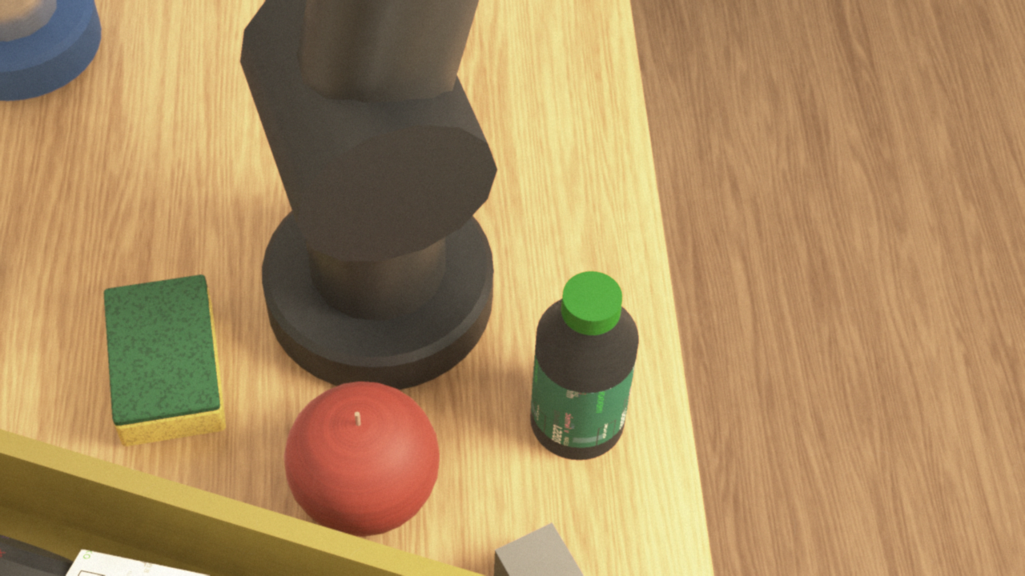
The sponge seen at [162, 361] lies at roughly 85.4 centimetres from the camera.
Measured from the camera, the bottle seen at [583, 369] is 78.6 centimetres away.
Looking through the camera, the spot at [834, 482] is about 155.3 centimetres away.
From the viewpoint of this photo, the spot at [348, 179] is 72.7 centimetres away.
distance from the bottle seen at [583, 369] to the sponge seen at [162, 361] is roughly 23.7 centimetres
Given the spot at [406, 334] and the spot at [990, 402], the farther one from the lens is the spot at [990, 402].
